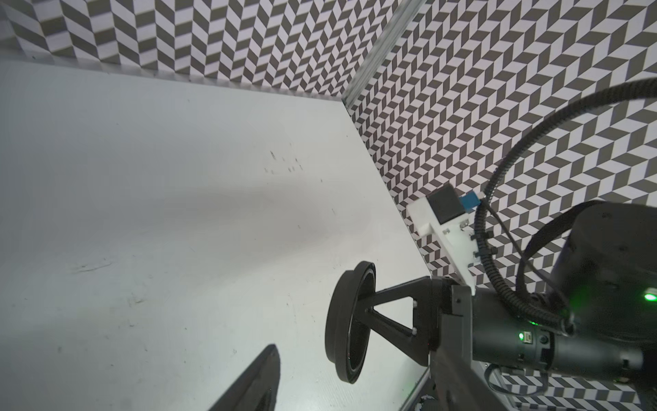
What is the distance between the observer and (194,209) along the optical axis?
371mm

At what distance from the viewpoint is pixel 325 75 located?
646 mm

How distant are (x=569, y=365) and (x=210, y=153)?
0.53 m

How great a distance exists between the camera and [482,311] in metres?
0.18

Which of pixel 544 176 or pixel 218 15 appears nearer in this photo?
pixel 218 15

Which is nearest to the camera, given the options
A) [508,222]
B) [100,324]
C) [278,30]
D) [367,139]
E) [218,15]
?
[100,324]

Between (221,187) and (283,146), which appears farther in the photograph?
(283,146)

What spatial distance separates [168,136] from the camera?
1.302ft

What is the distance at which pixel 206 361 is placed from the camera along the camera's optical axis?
12.07 inches

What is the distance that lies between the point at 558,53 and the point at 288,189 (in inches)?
22.31

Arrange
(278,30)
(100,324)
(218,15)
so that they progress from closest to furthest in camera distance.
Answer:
(100,324) < (218,15) < (278,30)

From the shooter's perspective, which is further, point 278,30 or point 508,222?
point 508,222

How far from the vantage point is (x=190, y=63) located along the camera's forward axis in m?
0.44

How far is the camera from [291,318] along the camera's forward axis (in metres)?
0.39

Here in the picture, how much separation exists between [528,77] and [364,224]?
0.44 m

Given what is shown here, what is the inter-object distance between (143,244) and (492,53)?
2.349ft

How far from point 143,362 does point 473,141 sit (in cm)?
70.5

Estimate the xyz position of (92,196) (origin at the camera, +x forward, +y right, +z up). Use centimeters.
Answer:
(30.6, -33.4, 2.6)

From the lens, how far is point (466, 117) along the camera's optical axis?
21.81 inches

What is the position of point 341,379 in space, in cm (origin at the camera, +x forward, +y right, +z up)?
(19.2, -0.1, -12.7)

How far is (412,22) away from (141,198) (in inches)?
26.94

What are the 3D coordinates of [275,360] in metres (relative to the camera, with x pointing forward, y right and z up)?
(0.090, -0.027, -0.053)

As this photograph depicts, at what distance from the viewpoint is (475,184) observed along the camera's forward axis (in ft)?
1.90
